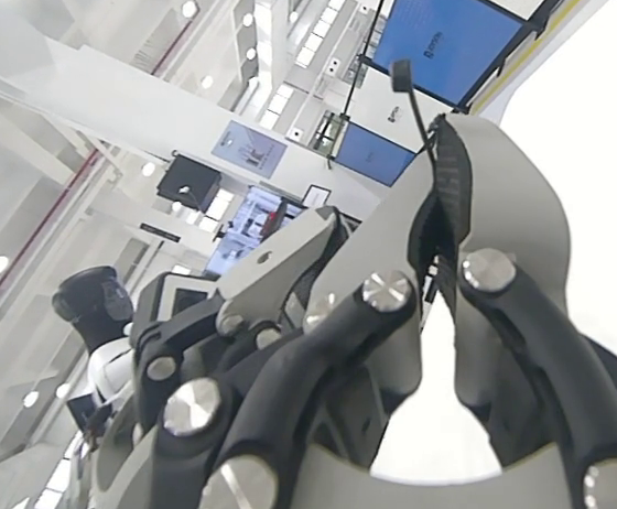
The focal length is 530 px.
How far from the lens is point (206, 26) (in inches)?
245.47

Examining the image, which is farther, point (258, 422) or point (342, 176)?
point (342, 176)

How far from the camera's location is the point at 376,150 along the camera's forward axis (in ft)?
15.17

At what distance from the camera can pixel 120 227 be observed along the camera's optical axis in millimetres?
7014

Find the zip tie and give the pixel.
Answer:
(420,118)

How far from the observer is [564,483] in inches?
2.48

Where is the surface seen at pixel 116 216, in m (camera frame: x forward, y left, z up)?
(6.839, 2.168, 0.554)

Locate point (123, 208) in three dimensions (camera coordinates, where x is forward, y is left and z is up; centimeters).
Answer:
(680.7, 208.2, 64.5)

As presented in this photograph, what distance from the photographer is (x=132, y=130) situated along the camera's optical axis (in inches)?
181.40

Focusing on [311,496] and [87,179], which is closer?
[311,496]

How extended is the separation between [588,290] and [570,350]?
0.27 meters

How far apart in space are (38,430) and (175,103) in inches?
177.18

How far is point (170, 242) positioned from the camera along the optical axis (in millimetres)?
6912

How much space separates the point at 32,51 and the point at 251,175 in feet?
6.26

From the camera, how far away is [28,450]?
7025mm

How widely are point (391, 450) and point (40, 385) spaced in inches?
290.49

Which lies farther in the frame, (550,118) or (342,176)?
(342,176)

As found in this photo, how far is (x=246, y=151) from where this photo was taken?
15.360 ft
